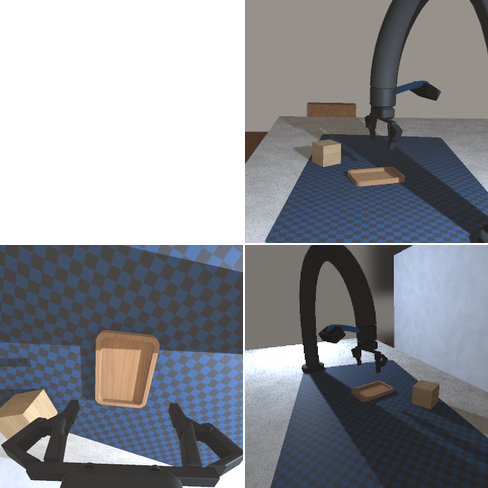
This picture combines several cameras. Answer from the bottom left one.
the tray at column 124, row 367 vs the spot at column 153, row 315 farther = The tray at column 124, row 367
the block at column 22, row 412 vs the spot at column 112, row 267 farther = The block at column 22, row 412
the spot at column 93, row 352 vs the spot at column 61, row 296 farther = The spot at column 93, row 352
the spot at column 228, row 402 vs the spot at column 123, row 273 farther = The spot at column 228, row 402
estimated depth of the spot at column 96, row 291 = 6.2 inches
est. distance the spot at column 93, row 352 to the tray at column 124, row 367 = 1.8 inches
